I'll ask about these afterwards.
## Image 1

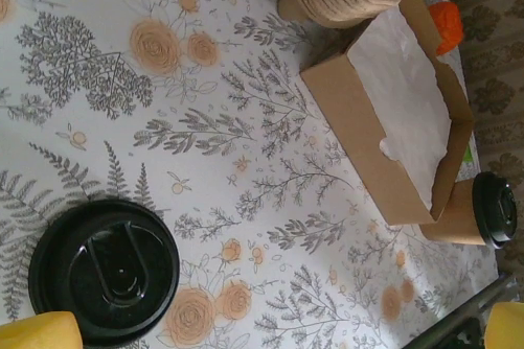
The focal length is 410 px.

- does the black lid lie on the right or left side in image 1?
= left
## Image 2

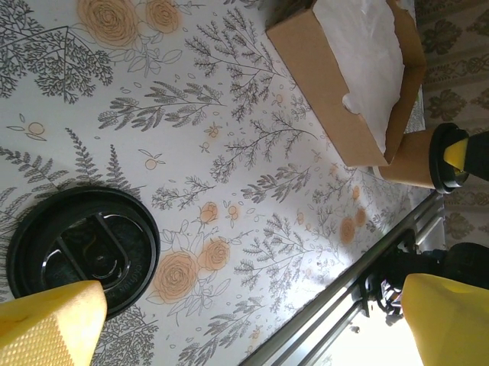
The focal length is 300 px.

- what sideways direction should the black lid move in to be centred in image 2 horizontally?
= right
